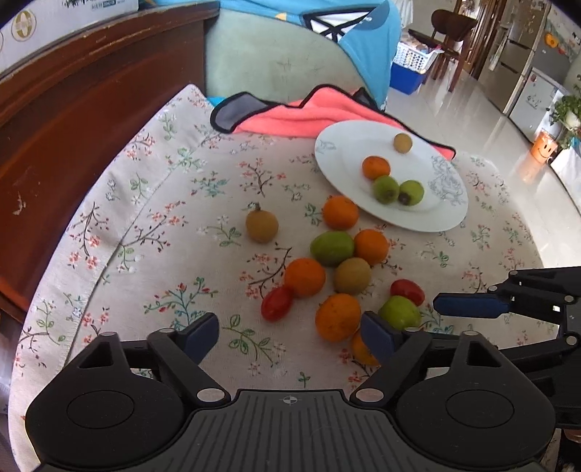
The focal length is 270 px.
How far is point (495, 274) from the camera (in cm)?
24.5
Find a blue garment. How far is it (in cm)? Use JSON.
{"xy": [366, 28], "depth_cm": 29.2}
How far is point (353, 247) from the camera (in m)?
0.215
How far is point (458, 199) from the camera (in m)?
0.287
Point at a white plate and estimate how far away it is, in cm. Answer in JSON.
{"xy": [345, 143], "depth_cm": 32.3}
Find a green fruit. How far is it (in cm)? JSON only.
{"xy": [331, 248], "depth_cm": 20.9}
